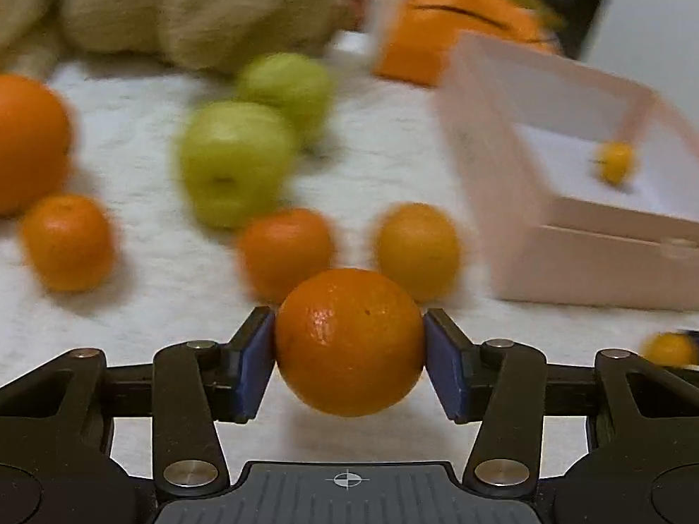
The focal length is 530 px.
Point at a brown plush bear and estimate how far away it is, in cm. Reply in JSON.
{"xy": [204, 5], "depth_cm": 30.0}
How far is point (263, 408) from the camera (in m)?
0.184
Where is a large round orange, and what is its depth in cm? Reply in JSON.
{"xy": [349, 345], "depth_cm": 12.7}
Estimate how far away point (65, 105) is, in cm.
22.8
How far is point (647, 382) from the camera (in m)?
0.077
